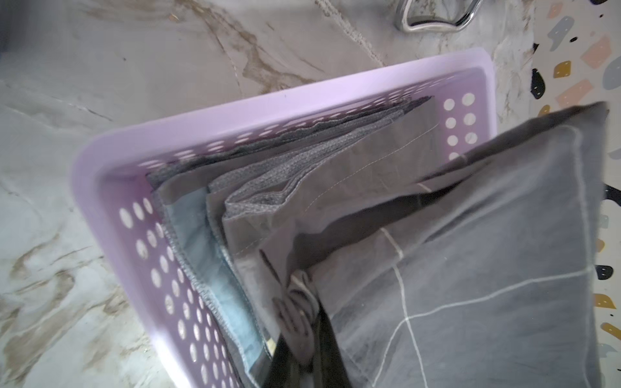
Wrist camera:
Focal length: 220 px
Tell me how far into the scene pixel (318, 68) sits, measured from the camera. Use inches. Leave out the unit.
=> 7
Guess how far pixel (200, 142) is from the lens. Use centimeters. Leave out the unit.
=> 9
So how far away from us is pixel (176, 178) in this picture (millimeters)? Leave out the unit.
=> 107
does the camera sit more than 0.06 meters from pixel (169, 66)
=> yes
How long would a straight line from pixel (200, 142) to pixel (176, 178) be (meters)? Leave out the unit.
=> 0.03
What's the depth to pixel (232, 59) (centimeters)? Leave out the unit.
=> 16
